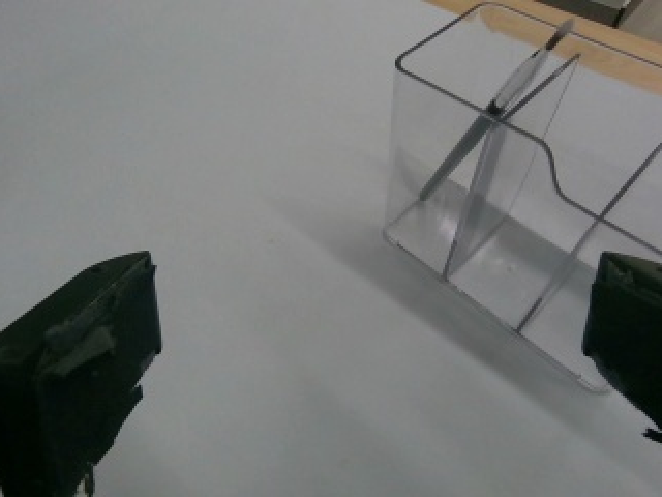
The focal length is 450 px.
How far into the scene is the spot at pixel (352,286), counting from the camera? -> 22.6 centimetres.
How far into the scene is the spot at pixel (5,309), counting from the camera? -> 22.7 centimetres.
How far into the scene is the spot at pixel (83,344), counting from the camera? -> 6.6 centimetres.
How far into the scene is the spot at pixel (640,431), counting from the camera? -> 18.3 centimetres.
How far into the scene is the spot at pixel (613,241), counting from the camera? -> 13.4 centimetres.
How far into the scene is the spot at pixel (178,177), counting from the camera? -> 27.4 centimetres.
